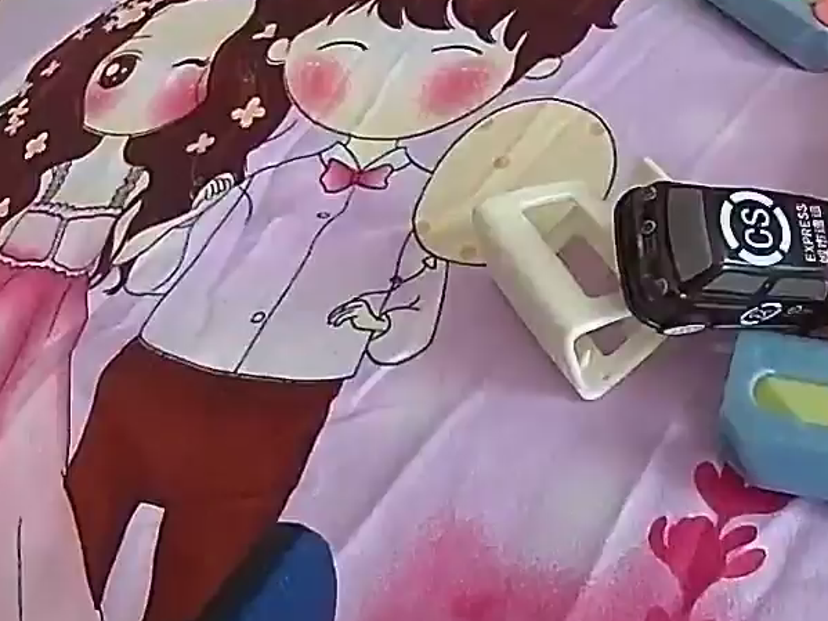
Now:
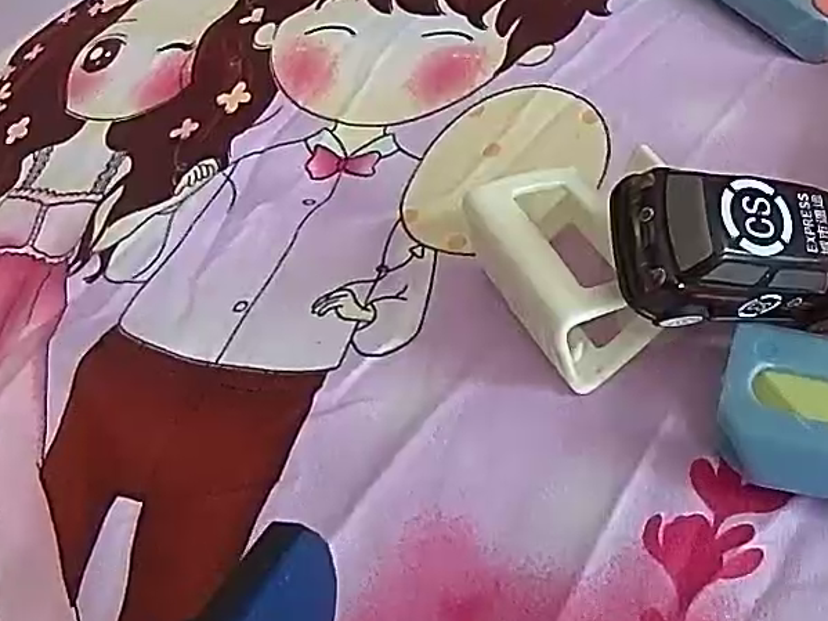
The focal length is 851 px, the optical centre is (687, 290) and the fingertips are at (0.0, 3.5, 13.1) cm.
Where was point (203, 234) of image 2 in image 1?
[221, 247]
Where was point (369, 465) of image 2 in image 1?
[385, 470]
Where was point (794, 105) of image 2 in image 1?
[795, 115]
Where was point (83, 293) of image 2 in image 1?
[104, 306]
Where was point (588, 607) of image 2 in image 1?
[596, 606]
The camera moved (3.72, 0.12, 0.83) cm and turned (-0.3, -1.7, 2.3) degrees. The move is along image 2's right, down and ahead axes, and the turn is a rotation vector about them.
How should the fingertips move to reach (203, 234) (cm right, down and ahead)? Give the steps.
Match in image 1: (221, 247)
Lens distortion: too large to triangulate
Depth by eye ≈ 23.7 cm
Right of the camera ≈ -15.2 cm
Down from the camera ≈ -1.8 cm
From the fingertips = (right, down, depth) − fingertips = (-15.2, -1.8, 23.7) − (0.0, 3.5, 13.1) = (-15.2, -5.3, 10.6) cm
Is that point where the fingertips would close? no
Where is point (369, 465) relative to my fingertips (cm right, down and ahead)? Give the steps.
Match in image 1: (385, 470)
Lens distortion: too large to triangulate
Depth by eye ≈ 19.3 cm
Right of the camera ≈ -7.7 cm
Down from the camera ≈ 4.2 cm
From the fingertips = (right, down, depth) − fingertips = (-7.7, 4.2, 19.3) − (0.0, 3.5, 13.1) = (-7.7, 0.7, 6.2) cm
Is that point where the fingertips would close? no
